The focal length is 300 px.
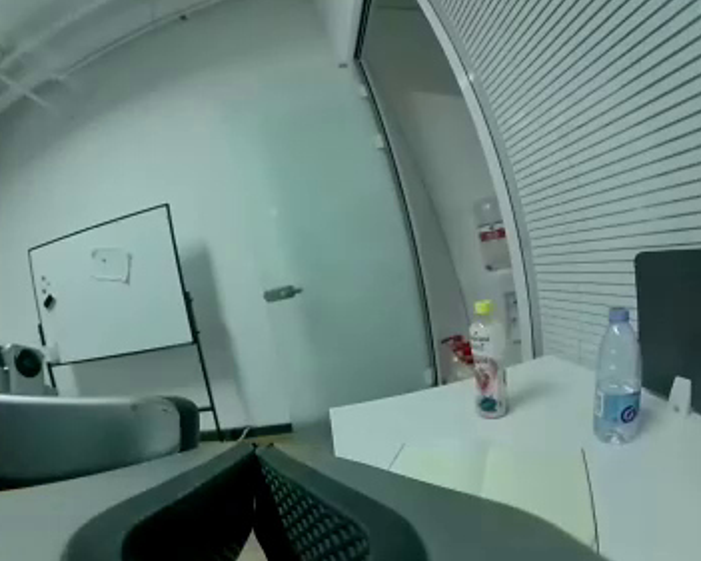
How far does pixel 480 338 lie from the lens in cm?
54.4

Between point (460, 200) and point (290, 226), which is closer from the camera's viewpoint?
point (290, 226)

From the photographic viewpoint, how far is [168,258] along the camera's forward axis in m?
1.562

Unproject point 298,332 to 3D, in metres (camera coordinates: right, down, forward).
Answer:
(-0.294, 0.304, 1.730)

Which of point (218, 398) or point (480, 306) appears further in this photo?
point (218, 398)

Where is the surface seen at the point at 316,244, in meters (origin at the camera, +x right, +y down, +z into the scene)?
(-0.190, -0.208, 1.736)

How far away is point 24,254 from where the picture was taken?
1.577m

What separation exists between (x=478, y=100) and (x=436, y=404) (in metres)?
0.823

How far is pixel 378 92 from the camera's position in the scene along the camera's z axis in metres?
1.767

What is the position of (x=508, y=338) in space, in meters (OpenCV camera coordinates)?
(1.004, 0.351, 1.899)

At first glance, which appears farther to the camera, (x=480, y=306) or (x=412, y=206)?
(x=412, y=206)

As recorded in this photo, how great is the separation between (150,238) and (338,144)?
50.20 inches

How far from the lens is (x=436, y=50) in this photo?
2.089 m

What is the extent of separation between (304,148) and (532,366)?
1.569m

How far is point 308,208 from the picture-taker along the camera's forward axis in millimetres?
1727

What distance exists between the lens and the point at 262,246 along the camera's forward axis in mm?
1702

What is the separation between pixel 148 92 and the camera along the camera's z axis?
1.754m

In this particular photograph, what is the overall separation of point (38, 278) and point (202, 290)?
1.216 metres

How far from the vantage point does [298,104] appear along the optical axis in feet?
5.612

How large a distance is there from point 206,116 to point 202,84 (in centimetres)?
28.6

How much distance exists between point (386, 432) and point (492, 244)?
67.04 inches
